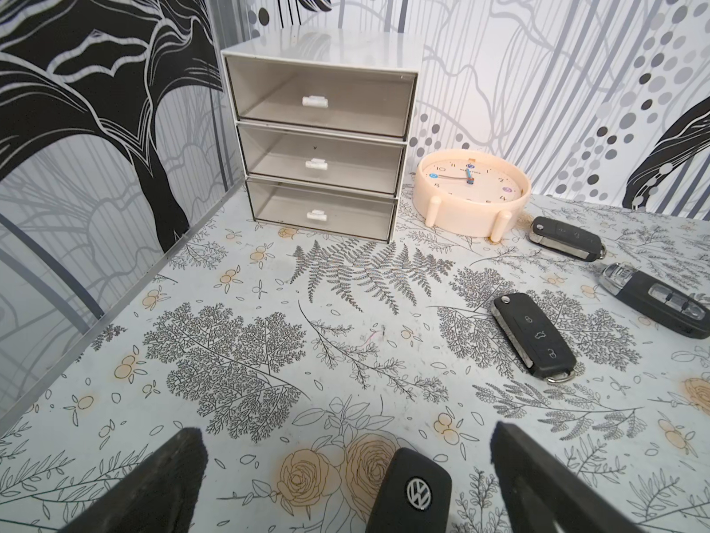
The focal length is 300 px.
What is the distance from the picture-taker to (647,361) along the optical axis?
238 mm

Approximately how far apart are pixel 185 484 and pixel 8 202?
0.824 feet

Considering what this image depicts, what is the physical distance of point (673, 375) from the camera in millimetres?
231

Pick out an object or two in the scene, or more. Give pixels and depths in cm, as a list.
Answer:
- VW-badged key (412,494): 15.3 cm

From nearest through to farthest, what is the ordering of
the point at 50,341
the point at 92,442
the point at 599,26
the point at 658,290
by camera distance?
the point at 92,442, the point at 50,341, the point at 658,290, the point at 599,26

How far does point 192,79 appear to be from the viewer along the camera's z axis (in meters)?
0.348

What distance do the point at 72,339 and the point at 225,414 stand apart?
0.195 metres

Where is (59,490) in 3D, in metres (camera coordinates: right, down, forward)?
(-0.161, 0.114, 0.155)

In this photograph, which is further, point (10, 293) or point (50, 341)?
point (50, 341)

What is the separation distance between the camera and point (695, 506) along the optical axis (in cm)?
17.4

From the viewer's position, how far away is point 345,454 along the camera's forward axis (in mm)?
178

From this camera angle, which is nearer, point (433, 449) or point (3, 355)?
point (433, 449)

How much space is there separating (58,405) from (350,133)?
0.274 metres

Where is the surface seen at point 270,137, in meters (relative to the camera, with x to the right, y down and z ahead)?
(-0.076, -0.108, 0.265)

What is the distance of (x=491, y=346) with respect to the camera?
23.7 centimetres

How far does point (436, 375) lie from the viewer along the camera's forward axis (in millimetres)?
217

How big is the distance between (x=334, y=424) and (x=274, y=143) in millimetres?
221

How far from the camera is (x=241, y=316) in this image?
0.789 feet
